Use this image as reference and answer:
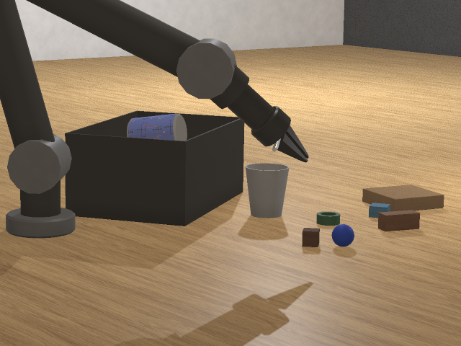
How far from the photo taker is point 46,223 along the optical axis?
241.0 centimetres

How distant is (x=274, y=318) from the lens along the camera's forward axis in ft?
6.337

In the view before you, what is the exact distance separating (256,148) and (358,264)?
126.6cm

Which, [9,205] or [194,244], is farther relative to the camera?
[9,205]

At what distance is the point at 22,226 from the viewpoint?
2.413 metres

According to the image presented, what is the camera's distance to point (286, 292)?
81.69 inches

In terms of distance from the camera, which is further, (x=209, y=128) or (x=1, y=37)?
(x=209, y=128)

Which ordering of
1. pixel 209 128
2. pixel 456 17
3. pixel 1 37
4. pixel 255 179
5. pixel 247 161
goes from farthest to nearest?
pixel 456 17, pixel 247 161, pixel 209 128, pixel 255 179, pixel 1 37

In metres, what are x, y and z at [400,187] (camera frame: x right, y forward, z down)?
(0.375, 2.829, 0.031)

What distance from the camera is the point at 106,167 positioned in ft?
8.434

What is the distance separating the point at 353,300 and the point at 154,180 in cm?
64.4

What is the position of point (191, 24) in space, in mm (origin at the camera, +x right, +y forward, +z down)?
(-196, 6389, -742)

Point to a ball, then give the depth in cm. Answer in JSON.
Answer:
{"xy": [343, 235], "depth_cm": 236.9}

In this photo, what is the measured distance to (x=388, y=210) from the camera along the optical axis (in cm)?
265.4

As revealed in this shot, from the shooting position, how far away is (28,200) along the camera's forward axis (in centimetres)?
243.3

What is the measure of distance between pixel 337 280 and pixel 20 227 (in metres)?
0.639

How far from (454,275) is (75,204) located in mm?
819

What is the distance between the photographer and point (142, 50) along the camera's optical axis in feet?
7.622
